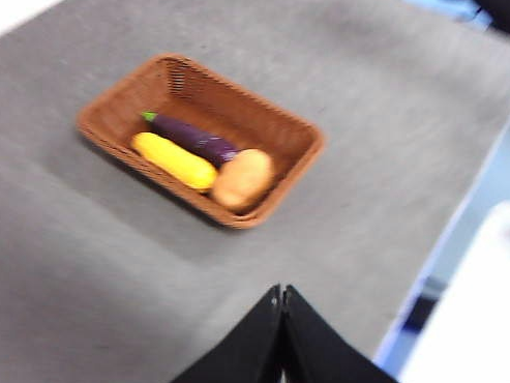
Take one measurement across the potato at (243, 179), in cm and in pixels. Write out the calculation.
Real span: about 6.0 cm
Opposite edges: (225, 163), (261, 194)
Apparent span = sqrt((261 - 225)^2 + (194 - 163)^2) = 48 px
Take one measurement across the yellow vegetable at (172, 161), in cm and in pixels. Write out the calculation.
Real span: about 3.9 cm
Opposite edges: (167, 172), (180, 147)
Apparent span = sqrt((180 - 167)^2 + (172 - 147)^2) = 28 px
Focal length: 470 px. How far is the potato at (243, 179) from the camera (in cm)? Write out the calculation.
Depth = focal length * real span / apparent span = 470 * 6.0 / 48 = 58.8 cm
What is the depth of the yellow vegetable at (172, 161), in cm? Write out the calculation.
Depth = focal length * real span / apparent span = 470 * 3.9 / 28 = 65.5 cm
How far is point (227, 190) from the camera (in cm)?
57.3
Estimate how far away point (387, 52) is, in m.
0.840
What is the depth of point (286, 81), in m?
0.783
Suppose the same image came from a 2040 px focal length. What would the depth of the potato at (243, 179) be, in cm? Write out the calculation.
Depth = focal length * real span / apparent span = 2040 * 6.0 / 48 = 255.0 cm
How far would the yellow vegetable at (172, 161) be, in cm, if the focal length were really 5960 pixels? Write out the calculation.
Depth = focal length * real span / apparent span = 5960 * 3.9 / 28 = 830.1 cm
